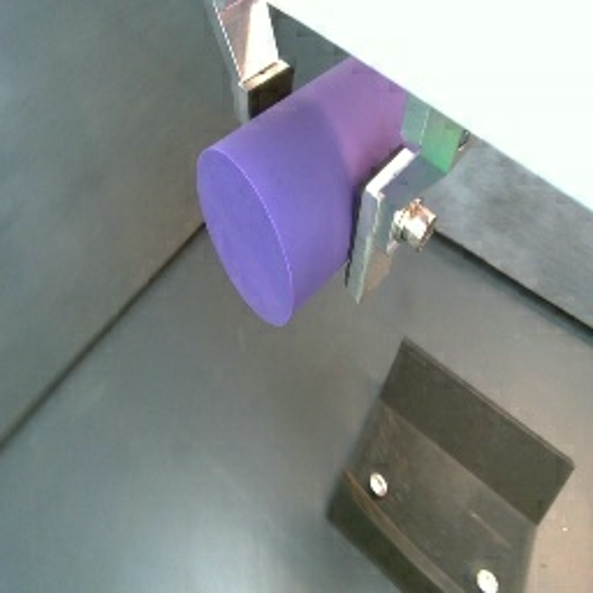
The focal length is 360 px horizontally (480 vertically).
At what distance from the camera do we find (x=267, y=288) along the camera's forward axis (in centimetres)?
13.1

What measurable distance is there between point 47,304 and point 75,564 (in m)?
0.141

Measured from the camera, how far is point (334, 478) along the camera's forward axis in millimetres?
258

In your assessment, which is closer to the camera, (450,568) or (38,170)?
(450,568)

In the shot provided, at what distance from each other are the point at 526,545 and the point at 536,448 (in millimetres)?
48

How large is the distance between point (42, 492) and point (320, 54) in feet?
1.271

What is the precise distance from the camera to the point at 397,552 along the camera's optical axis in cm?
19.1

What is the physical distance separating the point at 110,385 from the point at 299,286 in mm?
227

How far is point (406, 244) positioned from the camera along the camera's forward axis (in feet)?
1.167

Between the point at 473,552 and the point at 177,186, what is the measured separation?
1.046 feet

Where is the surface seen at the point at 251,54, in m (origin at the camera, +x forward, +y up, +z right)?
(0.138, 0.070, -0.015)

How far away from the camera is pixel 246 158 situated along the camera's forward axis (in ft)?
0.377

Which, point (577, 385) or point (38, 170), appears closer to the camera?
point (38, 170)

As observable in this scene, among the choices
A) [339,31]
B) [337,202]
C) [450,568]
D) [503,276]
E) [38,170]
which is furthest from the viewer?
[503,276]

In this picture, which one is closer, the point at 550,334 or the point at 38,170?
the point at 38,170

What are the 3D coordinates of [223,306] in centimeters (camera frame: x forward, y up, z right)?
(32.0, -0.5, -5.8)

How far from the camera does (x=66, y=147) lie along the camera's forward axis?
281 millimetres

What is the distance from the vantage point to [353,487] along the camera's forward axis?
19.0 centimetres

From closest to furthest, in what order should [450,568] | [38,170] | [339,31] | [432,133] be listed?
[339,31]
[432,133]
[450,568]
[38,170]

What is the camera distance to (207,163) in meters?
0.128

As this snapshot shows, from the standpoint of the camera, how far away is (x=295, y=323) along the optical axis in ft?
1.032

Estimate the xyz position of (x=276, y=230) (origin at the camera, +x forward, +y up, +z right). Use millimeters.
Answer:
(111, 16, -4)

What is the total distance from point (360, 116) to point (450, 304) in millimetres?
233
